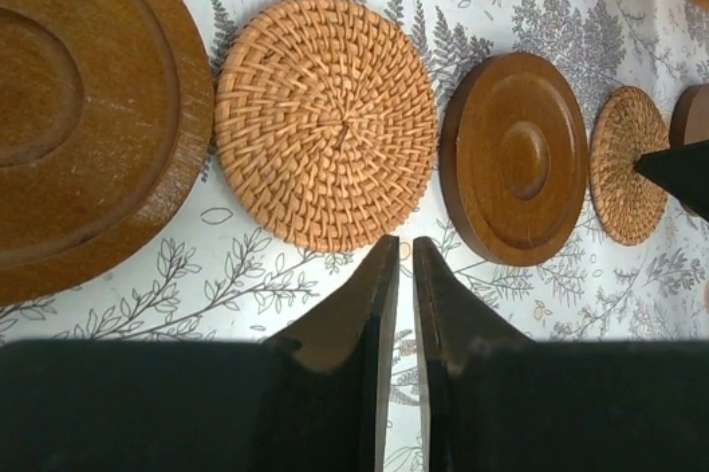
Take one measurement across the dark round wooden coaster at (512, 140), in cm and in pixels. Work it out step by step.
Actual size ≈ 10.5 cm
Edge pixels: (513, 54), (513, 264)
Size in the image = 264 - 54 = 210 px
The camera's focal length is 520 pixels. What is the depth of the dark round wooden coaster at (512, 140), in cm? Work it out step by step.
Distance = focal length × actual size / size in the image = 520 × 10.5 / 210 = 26.0 cm
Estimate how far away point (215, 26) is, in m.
0.173
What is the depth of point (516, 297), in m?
0.278
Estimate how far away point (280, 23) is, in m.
0.180
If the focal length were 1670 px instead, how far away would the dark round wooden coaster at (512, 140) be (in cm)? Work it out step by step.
Distance = focal length × actual size / size in the image = 1670 × 10.5 / 210 = 83.5 cm
